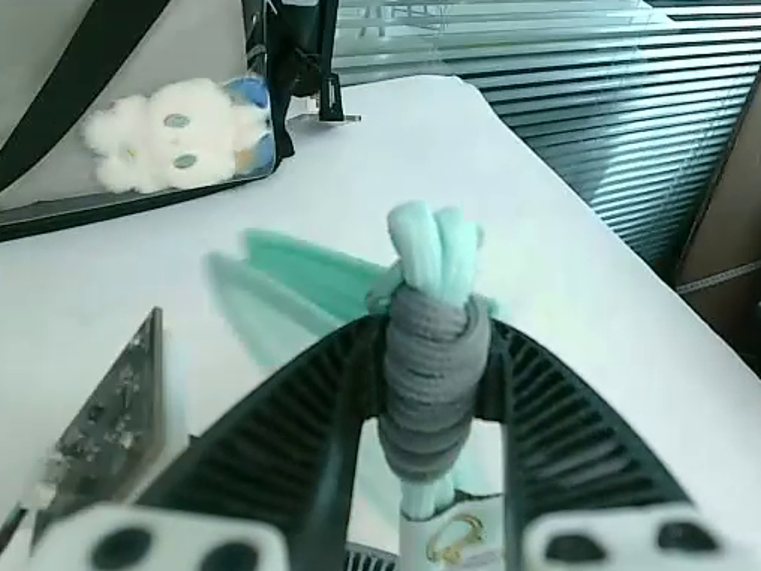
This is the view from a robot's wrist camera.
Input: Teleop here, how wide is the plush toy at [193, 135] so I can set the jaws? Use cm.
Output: The plush toy at [193, 135]: about 7.2cm.
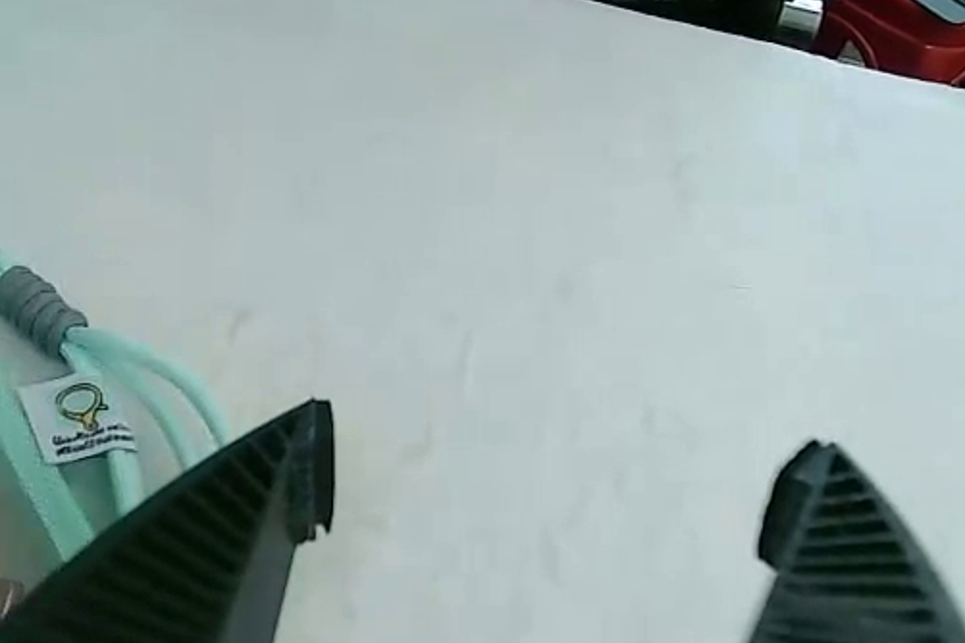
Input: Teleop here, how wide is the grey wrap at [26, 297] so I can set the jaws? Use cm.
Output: The grey wrap at [26, 297]: about 1.7cm.
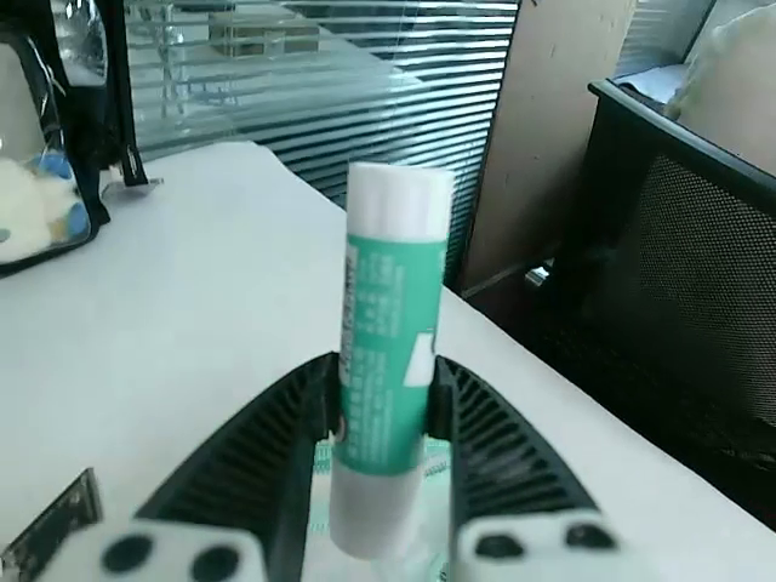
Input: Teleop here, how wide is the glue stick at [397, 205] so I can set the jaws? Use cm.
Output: The glue stick at [397, 205]: about 2.2cm.
